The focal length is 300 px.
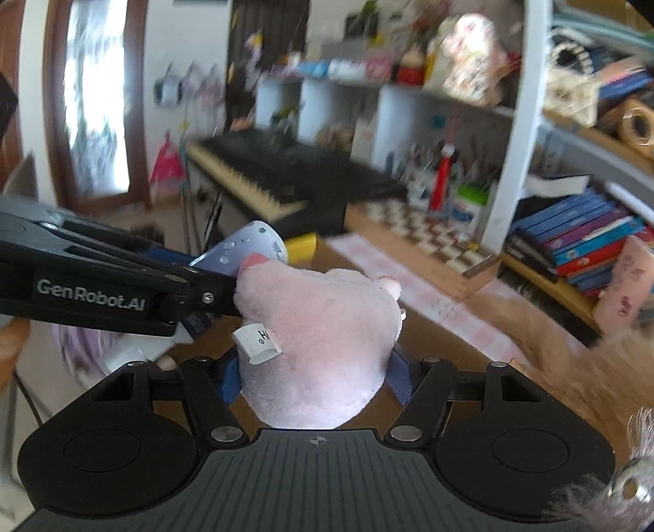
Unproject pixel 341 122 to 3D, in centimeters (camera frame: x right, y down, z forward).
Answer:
(9.5, -55.2, 103.5)

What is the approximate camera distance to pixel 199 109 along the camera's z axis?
206.5 cm

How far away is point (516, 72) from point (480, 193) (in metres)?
0.295

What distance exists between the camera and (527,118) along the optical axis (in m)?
0.368

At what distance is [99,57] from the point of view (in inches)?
56.66

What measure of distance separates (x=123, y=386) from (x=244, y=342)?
0.142 feet

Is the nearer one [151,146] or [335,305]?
[335,305]

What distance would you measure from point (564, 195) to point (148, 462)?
0.606 m

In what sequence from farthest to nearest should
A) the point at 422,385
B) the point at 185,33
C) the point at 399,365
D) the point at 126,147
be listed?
the point at 126,147 → the point at 185,33 → the point at 399,365 → the point at 422,385

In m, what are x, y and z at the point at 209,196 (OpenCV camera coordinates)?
(-0.881, -0.633, 2.387)

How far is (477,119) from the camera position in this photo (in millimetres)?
697

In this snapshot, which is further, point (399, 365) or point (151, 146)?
point (151, 146)

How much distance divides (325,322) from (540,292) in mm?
555

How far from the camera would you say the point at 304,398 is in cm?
10.5

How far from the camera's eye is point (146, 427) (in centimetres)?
5.3

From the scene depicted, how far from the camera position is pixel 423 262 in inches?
18.41

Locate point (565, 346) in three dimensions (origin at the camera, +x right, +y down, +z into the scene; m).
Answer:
(0.343, 0.100, 0.305)

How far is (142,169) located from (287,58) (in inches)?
66.72

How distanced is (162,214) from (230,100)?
3.452 feet

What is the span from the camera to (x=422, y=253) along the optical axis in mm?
465

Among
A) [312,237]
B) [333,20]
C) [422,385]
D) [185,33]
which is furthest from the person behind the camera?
[185,33]

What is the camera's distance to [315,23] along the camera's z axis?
3.576 feet

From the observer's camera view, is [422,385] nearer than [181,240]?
Yes
